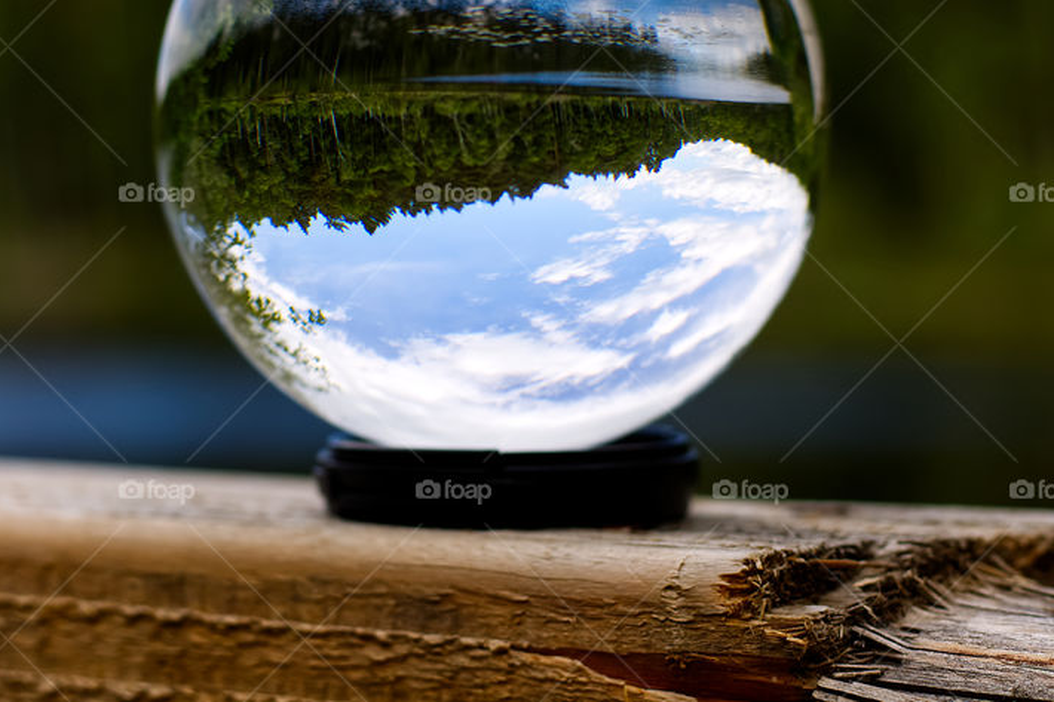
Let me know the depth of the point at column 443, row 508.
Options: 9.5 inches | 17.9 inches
9.5 inches
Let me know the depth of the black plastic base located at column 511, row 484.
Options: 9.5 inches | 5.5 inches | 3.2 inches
9.5 inches
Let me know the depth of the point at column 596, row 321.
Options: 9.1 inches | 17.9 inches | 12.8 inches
9.1 inches
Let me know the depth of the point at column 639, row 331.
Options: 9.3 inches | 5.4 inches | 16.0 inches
9.3 inches
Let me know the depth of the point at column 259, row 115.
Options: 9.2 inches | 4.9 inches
9.2 inches
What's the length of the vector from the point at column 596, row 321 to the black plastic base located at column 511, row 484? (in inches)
0.9 inches
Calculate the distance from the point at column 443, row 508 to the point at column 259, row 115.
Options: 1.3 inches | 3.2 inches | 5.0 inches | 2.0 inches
2.0 inches
